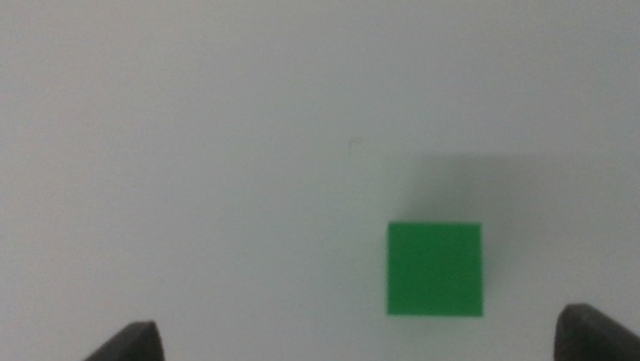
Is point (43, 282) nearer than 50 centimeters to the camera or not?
Yes
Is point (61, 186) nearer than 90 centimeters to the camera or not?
Yes
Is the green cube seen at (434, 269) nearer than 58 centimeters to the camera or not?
Yes
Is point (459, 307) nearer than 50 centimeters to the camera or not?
Yes
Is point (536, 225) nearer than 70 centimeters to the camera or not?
Yes
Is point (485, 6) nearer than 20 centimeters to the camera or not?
No
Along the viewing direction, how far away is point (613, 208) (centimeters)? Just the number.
38.5
